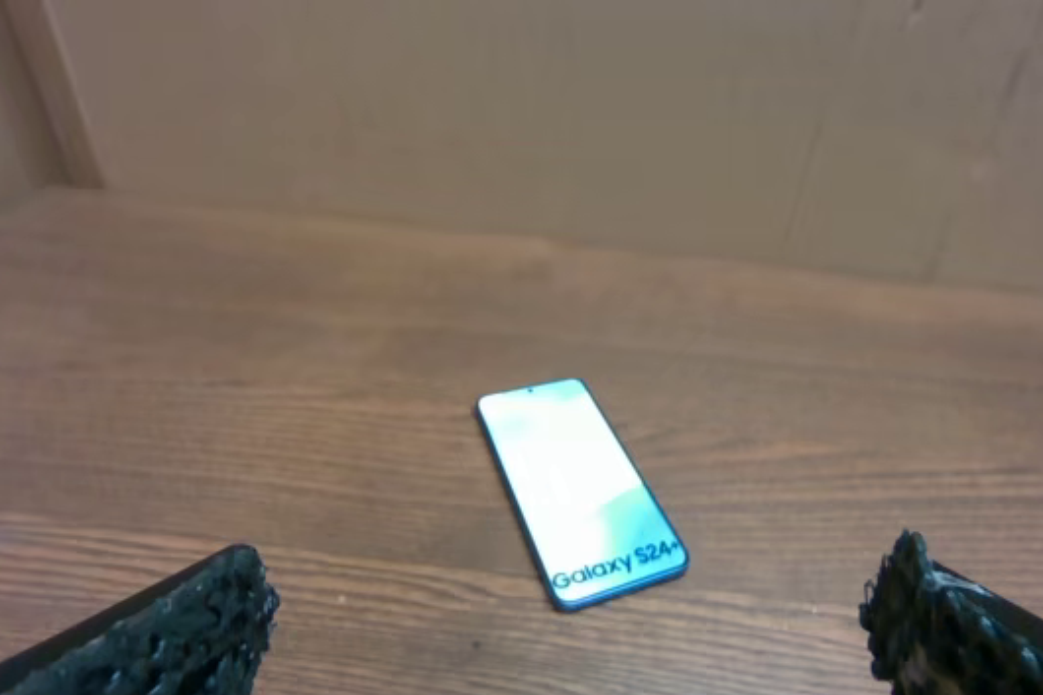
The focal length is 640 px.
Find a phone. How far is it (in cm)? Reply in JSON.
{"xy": [605, 542], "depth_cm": 33.4}
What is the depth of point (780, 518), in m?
0.367
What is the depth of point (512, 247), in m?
0.606
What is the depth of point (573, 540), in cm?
33.4
